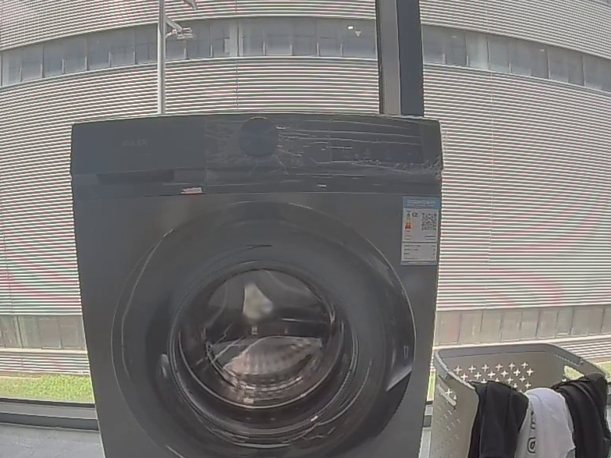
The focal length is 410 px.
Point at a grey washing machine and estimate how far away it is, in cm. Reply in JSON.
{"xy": [257, 259], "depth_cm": 63.3}
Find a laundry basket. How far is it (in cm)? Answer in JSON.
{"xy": [522, 367], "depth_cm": 96.1}
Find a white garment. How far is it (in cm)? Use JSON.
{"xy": [548, 442], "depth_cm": 67.7}
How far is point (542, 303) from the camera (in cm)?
120.0
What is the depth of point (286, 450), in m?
0.704
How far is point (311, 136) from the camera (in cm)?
59.1
